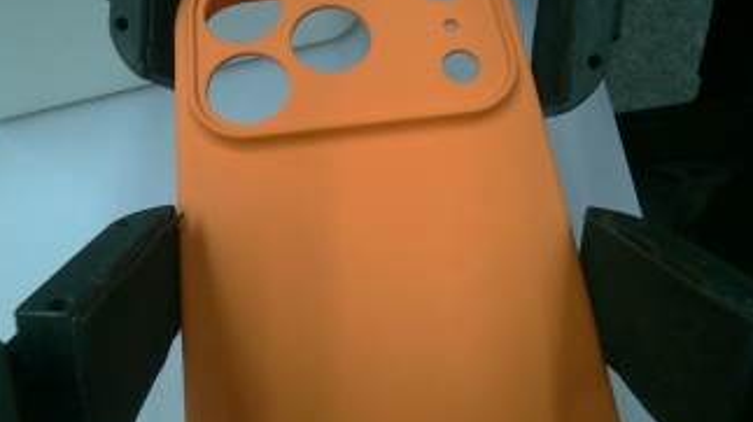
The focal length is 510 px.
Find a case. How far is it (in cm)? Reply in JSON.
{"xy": [378, 276], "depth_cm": 8.6}
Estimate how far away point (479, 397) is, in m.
0.08
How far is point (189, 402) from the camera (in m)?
0.08
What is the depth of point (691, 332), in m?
0.06
